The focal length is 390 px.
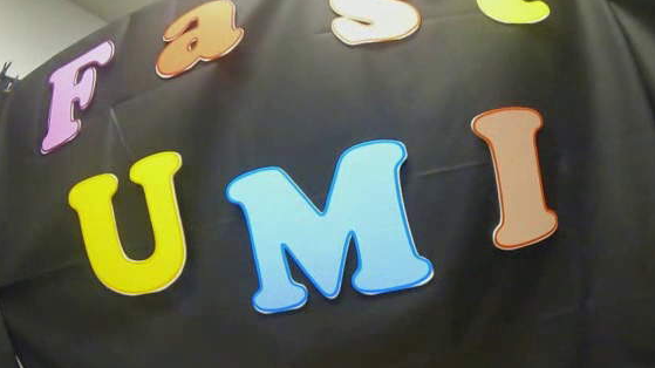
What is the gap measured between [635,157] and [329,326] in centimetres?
73.7

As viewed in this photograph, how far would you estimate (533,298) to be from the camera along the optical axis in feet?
1.998

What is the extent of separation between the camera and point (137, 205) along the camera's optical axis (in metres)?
0.742

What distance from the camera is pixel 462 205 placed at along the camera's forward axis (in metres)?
0.657

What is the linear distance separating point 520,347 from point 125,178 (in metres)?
0.921

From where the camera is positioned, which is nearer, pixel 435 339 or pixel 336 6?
pixel 435 339

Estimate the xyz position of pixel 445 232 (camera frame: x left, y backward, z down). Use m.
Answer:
(-0.213, -0.651, 0.097)

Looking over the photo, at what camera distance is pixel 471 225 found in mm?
647

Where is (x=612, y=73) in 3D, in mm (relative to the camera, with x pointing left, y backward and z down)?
(-598, -636, -325)

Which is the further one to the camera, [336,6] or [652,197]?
[336,6]

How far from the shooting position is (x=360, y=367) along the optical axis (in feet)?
2.052

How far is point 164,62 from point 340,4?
43.1 cm

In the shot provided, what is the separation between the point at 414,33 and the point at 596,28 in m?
0.446

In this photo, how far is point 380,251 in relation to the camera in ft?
2.168

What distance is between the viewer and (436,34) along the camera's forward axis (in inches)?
29.59

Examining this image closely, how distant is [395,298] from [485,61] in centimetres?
58.5

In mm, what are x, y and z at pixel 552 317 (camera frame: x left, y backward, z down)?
(-435, -594, 284)

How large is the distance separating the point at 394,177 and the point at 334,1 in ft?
1.694

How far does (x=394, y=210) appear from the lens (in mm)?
673

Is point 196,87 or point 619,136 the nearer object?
point 619,136

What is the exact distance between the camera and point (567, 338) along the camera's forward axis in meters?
0.579
